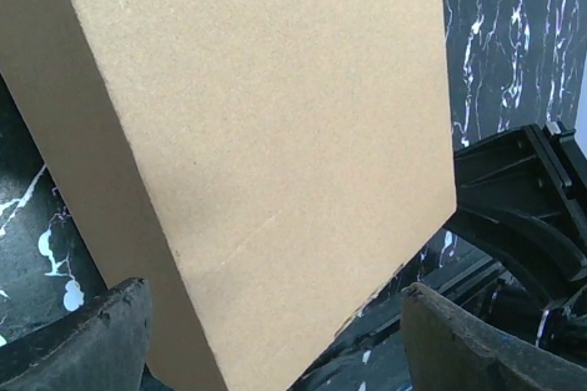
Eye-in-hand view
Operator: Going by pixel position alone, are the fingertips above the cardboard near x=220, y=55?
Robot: no
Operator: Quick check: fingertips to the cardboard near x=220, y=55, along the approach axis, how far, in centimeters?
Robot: roughly 6.4 cm
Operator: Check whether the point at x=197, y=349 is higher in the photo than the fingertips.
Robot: no
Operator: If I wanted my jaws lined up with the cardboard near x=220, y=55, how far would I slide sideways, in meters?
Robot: left 0.017 m
